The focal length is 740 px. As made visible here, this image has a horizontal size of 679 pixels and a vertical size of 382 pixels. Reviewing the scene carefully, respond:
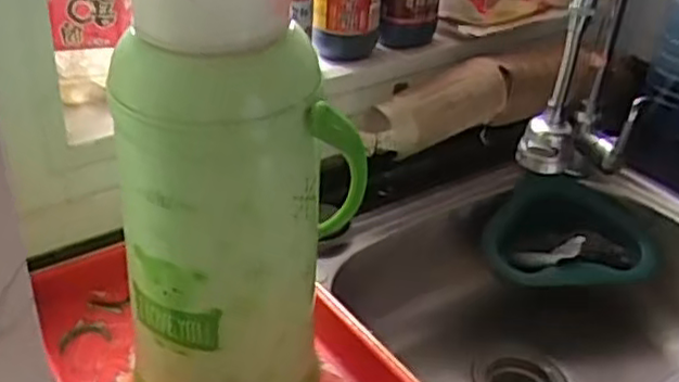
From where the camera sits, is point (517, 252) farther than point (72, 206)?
Yes

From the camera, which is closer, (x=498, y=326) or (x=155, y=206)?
(x=155, y=206)

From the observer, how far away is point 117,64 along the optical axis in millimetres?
477

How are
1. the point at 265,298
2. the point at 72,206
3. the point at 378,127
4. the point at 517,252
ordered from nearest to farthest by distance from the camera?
the point at 265,298, the point at 72,206, the point at 378,127, the point at 517,252

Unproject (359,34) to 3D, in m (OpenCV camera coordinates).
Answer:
(0.024, -0.191, 0.908)

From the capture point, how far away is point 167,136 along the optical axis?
1.539 feet

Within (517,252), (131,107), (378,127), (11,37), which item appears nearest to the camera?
(131,107)

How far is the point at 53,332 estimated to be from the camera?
0.717m

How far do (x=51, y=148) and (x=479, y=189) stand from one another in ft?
1.770

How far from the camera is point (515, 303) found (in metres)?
1.007

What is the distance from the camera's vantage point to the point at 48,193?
0.720m

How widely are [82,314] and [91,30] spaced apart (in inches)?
11.23

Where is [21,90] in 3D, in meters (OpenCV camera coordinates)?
(-0.293, -0.092, 0.663)

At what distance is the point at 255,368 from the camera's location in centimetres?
58.8

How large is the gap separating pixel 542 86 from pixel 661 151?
0.224m

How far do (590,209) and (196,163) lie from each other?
2.278ft

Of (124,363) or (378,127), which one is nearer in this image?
(124,363)

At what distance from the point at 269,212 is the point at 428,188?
0.502 m

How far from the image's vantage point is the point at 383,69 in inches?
36.34

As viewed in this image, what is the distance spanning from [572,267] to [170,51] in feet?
2.027

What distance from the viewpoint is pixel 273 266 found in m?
0.542

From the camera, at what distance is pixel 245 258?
20.79 inches

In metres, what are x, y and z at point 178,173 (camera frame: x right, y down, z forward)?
(-0.106, -0.012, 0.483)
